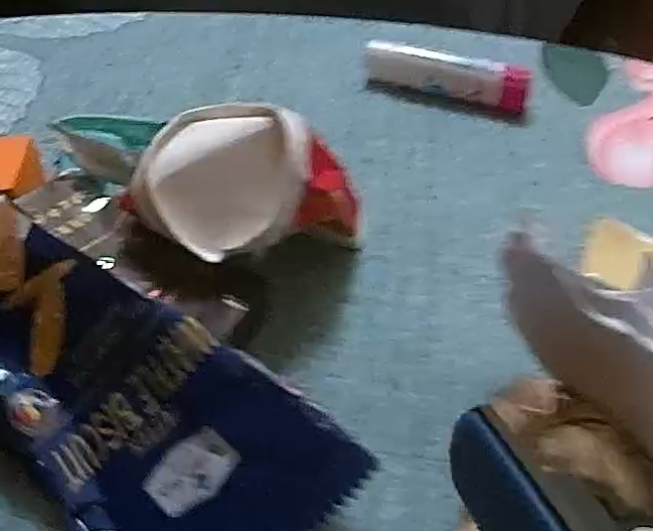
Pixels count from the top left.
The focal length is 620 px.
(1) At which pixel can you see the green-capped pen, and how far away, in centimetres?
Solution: Not found
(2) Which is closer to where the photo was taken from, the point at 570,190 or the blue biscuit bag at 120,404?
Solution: blue biscuit bag at 120,404
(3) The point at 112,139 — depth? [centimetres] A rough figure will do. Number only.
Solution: 21
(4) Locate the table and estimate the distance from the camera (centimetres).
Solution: 401,163, 27 centimeters
